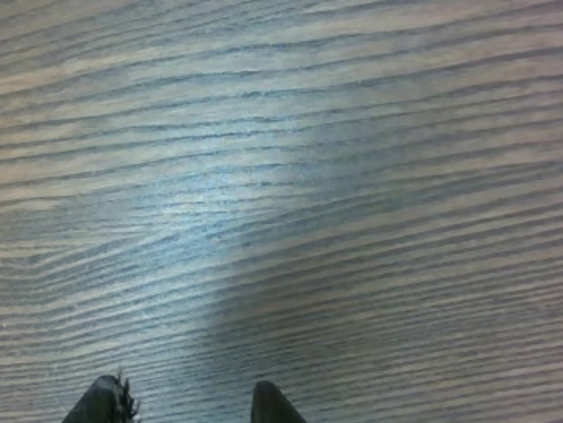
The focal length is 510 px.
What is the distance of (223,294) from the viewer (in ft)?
0.641

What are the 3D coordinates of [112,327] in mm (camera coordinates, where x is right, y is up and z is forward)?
(-66, -46, 193)

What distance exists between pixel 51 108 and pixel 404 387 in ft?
0.568

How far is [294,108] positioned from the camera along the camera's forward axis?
0.649ft

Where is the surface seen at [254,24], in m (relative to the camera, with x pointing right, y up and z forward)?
(-0.011, 0.071, 0.197)

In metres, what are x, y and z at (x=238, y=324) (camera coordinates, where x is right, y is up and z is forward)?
(-0.017, -0.043, 0.196)

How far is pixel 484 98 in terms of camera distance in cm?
20.2

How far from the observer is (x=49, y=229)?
19.1cm

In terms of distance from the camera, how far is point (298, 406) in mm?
197

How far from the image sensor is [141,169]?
7.62 inches

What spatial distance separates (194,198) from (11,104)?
0.272 ft

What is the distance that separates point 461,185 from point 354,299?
0.189ft

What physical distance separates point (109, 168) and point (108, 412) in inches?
5.26

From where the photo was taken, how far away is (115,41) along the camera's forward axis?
19.3 centimetres

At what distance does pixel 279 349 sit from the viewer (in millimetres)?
197

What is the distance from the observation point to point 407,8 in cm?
20.1

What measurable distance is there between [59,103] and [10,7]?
0.044 metres

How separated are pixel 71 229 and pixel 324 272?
0.326 feet
